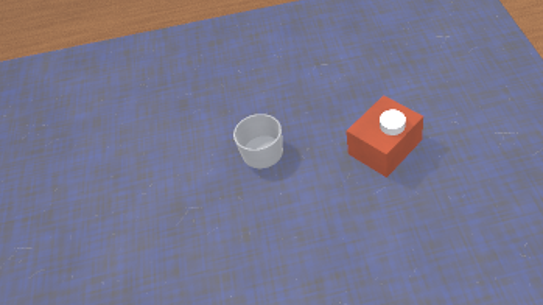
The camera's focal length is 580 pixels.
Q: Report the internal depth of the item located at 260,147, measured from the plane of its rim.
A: approximately 34 millimetres
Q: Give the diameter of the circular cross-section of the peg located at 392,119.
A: approximately 28 millimetres
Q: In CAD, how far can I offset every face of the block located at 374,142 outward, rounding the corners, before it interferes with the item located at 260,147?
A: approximately 74 millimetres
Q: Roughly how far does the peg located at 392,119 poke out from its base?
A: approximately 11 millimetres
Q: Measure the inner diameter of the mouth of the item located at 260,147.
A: approximately 50 millimetres
